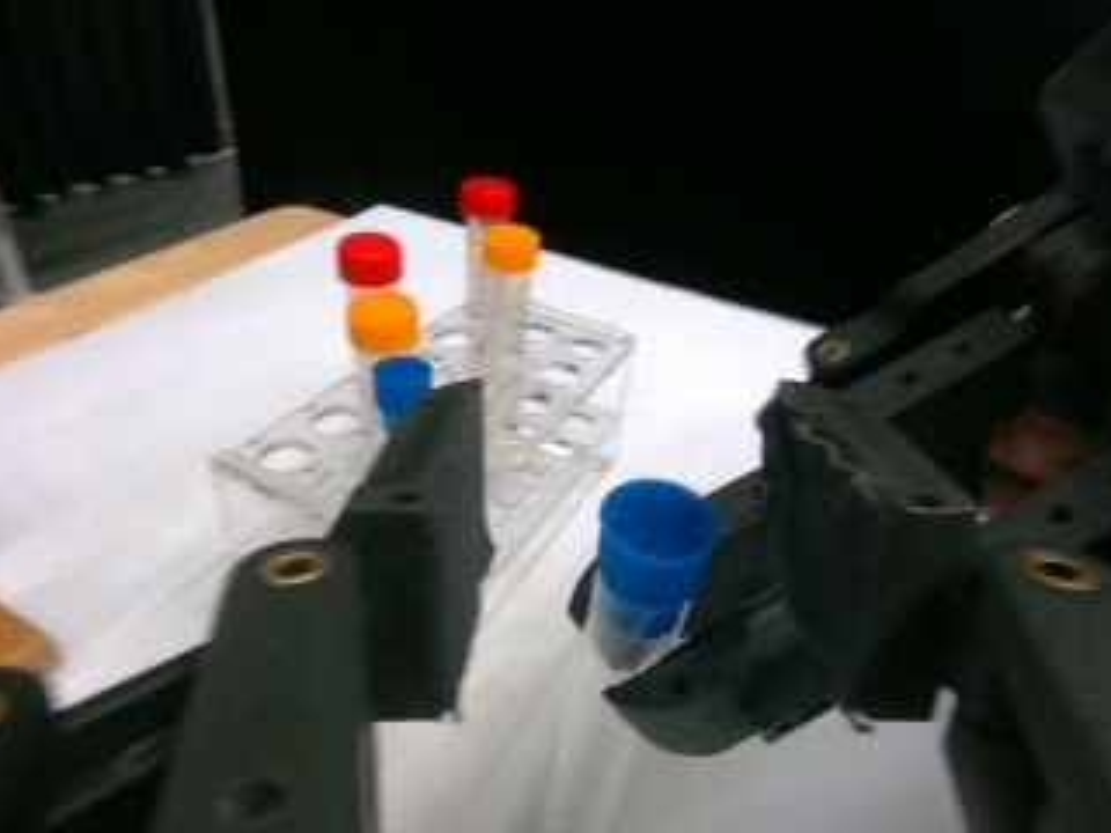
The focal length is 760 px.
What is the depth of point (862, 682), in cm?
7.7
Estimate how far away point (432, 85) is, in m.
1.25
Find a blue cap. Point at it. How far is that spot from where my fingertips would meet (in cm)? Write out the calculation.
Where the fingertips would meet: at (623, 467), depth: about 11.4 cm
Blue cap: at (657, 522), depth: about 11.1 cm
Forward = object depth - fingertip depth = 11.1 - 11.4 = -0.3 cm
Right of the fingertips: about 0.5 cm
Down from the fingertips: about 0.8 cm
Distance = sqrt(forward^2 + right^2 + down^2) = sqrt((-0.3)^2 + 0.5^2 + 0.8^2) = 1.0 cm
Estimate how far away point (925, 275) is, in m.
0.15
